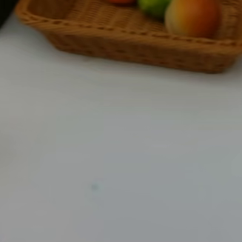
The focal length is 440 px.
**the depth at the tan basket @ (137, 45)?**
Close to 52.2 cm.

**Tell me which of the surface at (4, 90) and the surface at (81, 175) is more distant from the lens.**
The surface at (4, 90) is further.

**I'd like to know which is nearer the camera: the surface at (140, 213) or the surface at (52, 112).**
Going with the surface at (140, 213).

